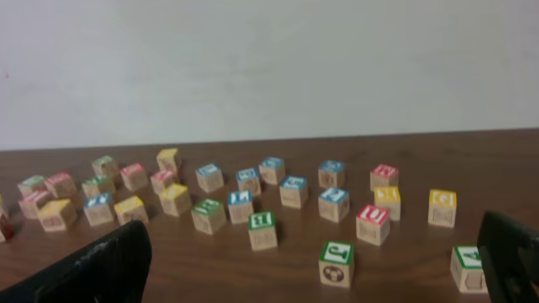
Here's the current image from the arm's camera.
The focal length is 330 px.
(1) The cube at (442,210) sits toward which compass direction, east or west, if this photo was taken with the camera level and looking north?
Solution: East.
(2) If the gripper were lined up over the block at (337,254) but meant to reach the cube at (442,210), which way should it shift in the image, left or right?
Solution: Right.
